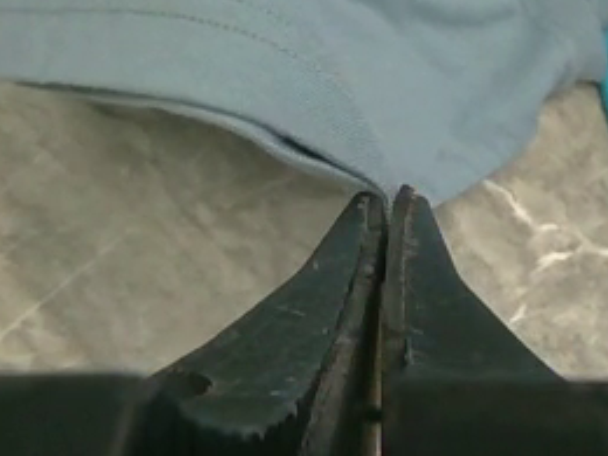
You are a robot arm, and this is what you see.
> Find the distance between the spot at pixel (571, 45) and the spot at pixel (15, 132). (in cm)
Roughly 25 cm.
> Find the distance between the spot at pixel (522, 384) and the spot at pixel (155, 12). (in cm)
Roughly 21 cm.
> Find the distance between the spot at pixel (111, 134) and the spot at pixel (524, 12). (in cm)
Roughly 20 cm.
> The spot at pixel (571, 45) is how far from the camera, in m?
Roughly 0.43 m.
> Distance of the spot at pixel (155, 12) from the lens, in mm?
Roughly 234 mm.
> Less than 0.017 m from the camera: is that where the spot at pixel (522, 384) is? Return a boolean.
False
